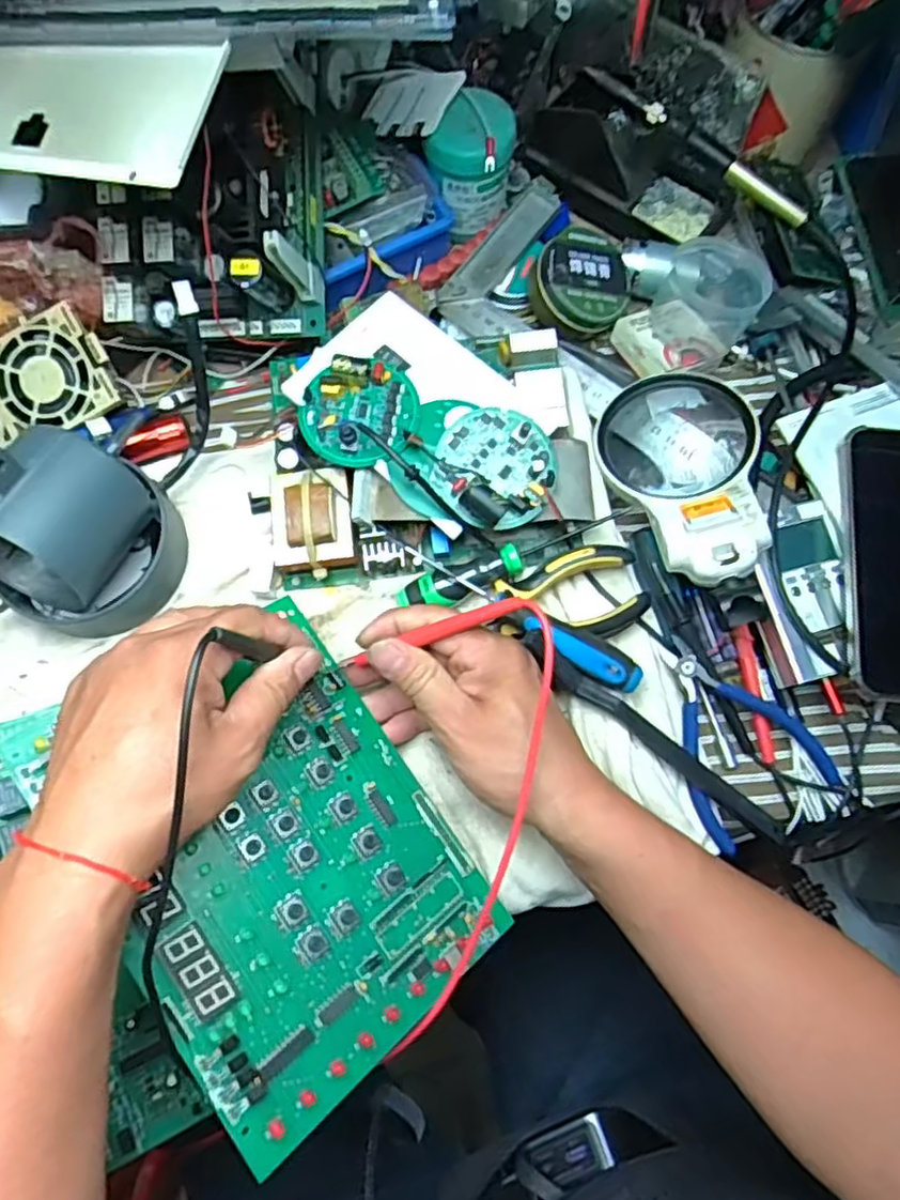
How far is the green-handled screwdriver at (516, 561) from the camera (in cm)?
43.8
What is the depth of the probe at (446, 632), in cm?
37.8
